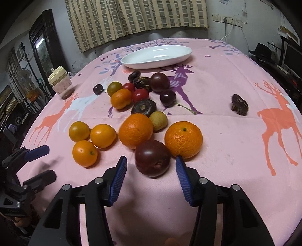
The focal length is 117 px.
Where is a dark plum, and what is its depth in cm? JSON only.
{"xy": [152, 158], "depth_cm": 10.6}
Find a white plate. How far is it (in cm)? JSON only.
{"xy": [156, 56], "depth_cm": 39.1}
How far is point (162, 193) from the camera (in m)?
0.106
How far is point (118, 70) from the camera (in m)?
0.361
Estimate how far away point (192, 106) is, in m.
0.186
